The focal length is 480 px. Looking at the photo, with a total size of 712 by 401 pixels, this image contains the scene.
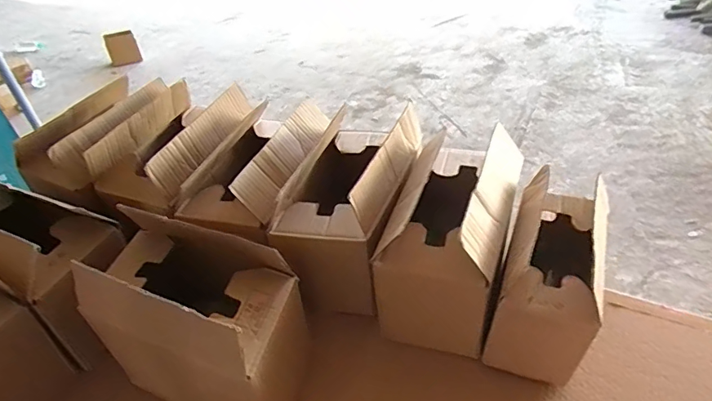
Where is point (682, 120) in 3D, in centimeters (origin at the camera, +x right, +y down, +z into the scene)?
(149.9, -36.8, 223.3)

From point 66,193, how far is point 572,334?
69.7 centimetres

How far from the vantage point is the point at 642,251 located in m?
1.71

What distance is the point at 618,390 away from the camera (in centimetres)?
57.1

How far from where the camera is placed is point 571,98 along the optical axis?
2.47 meters

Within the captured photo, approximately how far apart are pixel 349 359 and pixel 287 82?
2.29 m

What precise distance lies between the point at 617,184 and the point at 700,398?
1.59 metres

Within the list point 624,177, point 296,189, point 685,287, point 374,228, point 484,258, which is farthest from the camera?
point 624,177

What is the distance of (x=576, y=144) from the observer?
2169mm

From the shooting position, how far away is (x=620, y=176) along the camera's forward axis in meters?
1.97

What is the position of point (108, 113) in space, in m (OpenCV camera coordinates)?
(-0.372, -0.131, 0.711)

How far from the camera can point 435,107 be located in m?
2.46

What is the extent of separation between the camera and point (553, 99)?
2464 millimetres

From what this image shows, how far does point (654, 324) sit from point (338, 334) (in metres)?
0.41

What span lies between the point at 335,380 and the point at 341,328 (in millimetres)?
69

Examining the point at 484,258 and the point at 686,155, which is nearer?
the point at 484,258

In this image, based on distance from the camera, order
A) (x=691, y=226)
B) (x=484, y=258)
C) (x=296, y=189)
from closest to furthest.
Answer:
(x=484, y=258) < (x=296, y=189) < (x=691, y=226)

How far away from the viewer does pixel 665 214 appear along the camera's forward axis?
6.061 feet

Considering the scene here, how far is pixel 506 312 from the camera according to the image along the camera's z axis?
524 mm

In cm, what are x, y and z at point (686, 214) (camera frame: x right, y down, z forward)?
(124.5, 5.3, 183.1)

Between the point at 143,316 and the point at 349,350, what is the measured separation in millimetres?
270

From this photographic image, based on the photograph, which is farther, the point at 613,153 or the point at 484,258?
the point at 613,153

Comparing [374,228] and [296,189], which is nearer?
[374,228]
